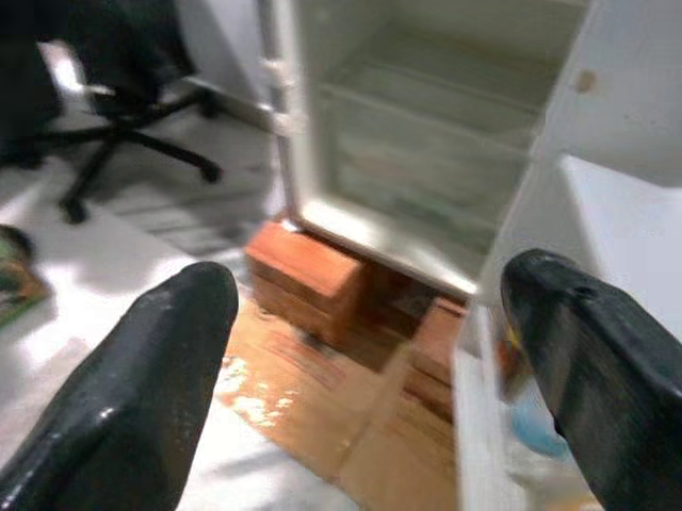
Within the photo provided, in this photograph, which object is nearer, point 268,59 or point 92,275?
point 268,59

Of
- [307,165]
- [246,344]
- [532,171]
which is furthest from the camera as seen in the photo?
[246,344]

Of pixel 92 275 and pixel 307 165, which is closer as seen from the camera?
pixel 307 165

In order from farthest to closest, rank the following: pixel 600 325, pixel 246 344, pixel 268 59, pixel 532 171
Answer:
pixel 246 344 > pixel 268 59 > pixel 532 171 > pixel 600 325

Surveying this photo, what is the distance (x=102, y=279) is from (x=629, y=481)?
1082mm

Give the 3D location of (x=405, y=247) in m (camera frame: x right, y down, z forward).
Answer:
(0.108, -0.014, 0.747)

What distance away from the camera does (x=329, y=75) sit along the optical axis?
0.637 metres

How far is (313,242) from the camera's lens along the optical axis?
808mm

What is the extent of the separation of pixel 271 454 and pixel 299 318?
0.831ft

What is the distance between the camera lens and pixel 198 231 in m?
1.064

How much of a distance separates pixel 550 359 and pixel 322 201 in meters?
0.732

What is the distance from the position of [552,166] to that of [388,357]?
1.895ft

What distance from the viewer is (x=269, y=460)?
0.761m

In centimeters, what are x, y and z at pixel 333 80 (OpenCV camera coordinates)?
(-1.4, -26.2, 64.4)

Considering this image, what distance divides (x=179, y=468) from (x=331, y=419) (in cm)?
77.9

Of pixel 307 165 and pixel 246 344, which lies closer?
pixel 307 165

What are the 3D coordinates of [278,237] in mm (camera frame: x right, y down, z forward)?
(-120, -33, 814)

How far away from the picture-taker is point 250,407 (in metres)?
0.812

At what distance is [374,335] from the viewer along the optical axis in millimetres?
900

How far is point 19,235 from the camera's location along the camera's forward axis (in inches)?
38.76

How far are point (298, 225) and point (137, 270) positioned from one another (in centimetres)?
42.9

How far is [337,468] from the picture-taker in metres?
0.754

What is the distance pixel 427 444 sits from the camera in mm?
779
